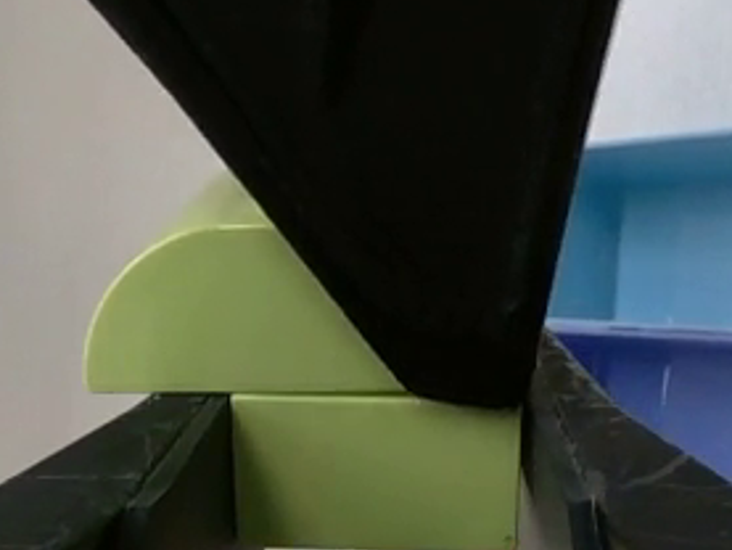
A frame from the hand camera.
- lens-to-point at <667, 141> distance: 38.7cm
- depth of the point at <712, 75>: 45.2cm
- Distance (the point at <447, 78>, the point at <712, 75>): 39.9cm
